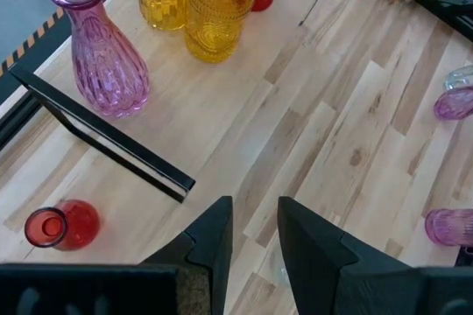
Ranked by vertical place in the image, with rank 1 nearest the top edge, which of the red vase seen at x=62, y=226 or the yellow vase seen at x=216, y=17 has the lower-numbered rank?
The yellow vase.

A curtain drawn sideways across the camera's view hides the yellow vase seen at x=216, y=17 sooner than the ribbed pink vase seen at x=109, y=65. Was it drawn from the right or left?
Right.

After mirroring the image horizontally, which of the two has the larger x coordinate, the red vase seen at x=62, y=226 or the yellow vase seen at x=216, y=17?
The red vase.

